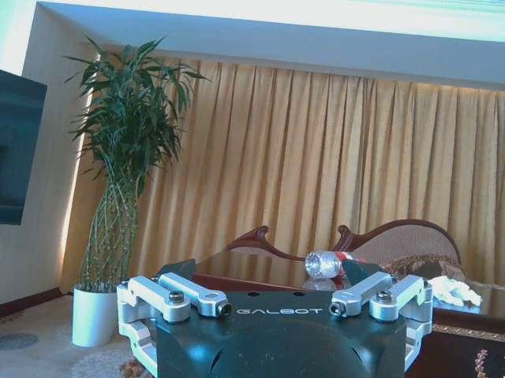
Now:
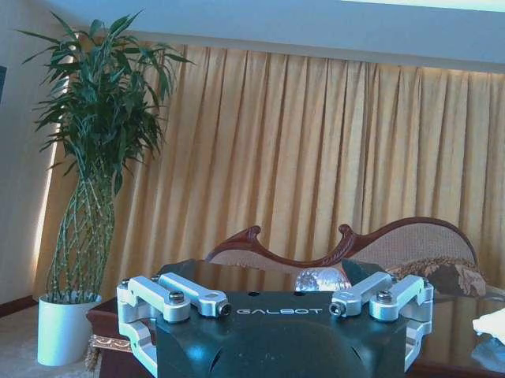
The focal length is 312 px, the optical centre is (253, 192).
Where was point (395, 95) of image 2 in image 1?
[391, 108]
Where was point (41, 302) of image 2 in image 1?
[76, 290]
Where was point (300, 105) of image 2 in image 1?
[303, 116]
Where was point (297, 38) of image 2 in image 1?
[302, 57]
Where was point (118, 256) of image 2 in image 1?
[137, 252]
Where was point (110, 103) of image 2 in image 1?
[137, 116]
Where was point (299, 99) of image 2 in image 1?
[303, 111]
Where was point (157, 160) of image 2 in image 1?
[174, 166]
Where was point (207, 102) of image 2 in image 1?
[218, 113]
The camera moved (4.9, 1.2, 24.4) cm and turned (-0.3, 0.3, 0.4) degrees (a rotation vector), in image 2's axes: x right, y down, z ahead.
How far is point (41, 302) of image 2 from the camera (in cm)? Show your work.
In image 1: (76, 290)
Lens distortion: small
With the camera's turn undone = (76, 290) rotated by (0.3, -0.3, -0.4) degrees = (75, 290)
Shift in x = 75 - 41 = 34 px
Pixels from centre = 75 - 253 = -178 px
Depth = (focal length * move right - pixels from centre * move ahead) / shift = (312 * 4.9 - (-178) * 24.4) / 34 = (1528.8 - (-4343.2)) / 34 = 5872 / 34 = 172.7 cm
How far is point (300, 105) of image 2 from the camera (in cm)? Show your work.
In image 1: (303, 116)
Lens distortion: small
With the camera's turn undone = (303, 116) rotated by (0.3, -0.3, -0.4) degrees = (301, 114)
Shift in y = 114 - 105 = 9 px, too small to triangulate
Depth ~ 254.1 cm
